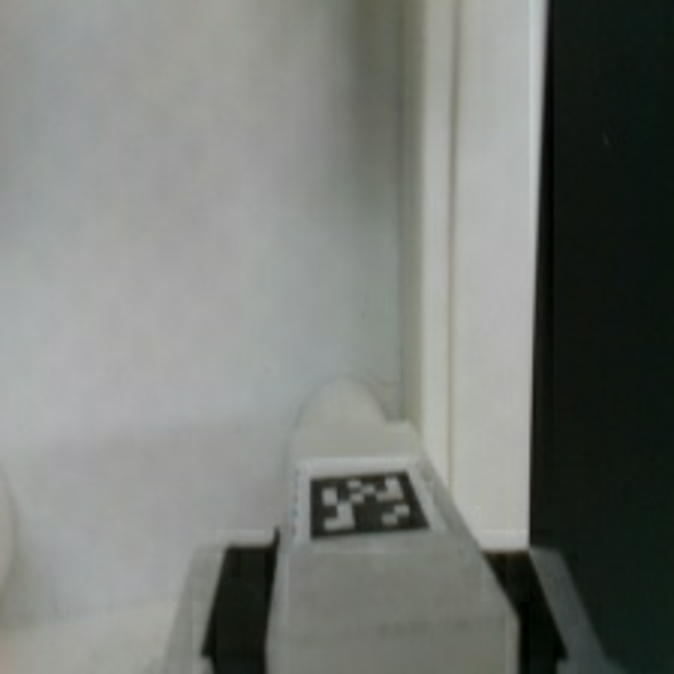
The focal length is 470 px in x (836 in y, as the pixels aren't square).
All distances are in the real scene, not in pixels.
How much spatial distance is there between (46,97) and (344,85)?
8.1 cm

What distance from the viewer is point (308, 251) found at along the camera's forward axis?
0.140 meters

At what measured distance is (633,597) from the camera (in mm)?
164

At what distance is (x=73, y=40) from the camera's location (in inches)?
5.02

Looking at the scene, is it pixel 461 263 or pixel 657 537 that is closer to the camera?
pixel 461 263

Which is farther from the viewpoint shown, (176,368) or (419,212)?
(176,368)

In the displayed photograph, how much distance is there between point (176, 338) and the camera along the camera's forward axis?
140 millimetres

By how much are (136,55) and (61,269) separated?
4.0 centimetres

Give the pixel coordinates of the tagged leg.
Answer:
[368, 507]

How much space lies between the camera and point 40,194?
13.2 cm

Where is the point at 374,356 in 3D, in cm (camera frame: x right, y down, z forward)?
(1.0, 0.4, 14.6)

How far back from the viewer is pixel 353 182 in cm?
13.9

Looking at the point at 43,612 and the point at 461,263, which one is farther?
the point at 43,612

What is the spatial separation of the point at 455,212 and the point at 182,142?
7.6 cm

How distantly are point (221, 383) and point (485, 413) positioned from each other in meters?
0.076

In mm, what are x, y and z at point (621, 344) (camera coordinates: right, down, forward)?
(89, 2, 153)

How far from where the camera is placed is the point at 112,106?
13.1cm

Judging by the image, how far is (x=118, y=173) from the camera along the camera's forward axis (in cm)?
13.3
